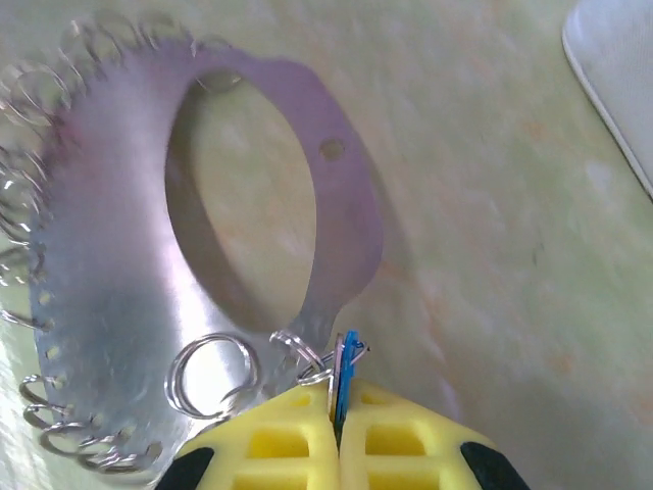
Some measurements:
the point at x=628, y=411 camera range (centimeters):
17.7
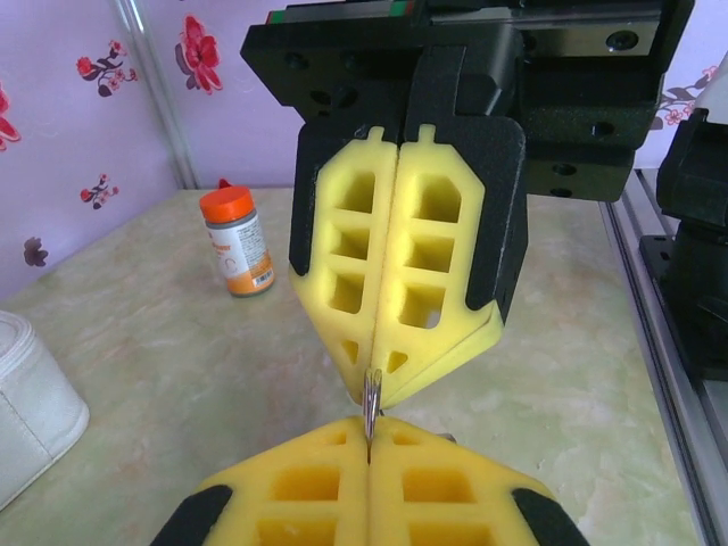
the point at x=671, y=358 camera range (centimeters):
33.1
